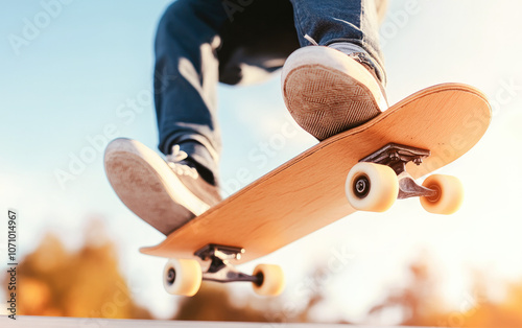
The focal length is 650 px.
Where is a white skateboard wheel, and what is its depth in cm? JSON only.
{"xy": [444, 194], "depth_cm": 104.4}
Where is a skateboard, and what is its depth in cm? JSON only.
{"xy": [331, 187], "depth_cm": 113.5}
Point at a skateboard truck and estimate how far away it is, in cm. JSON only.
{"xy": [399, 167], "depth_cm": 100.7}
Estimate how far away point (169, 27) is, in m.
1.364
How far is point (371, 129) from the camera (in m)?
0.960
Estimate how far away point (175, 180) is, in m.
1.173
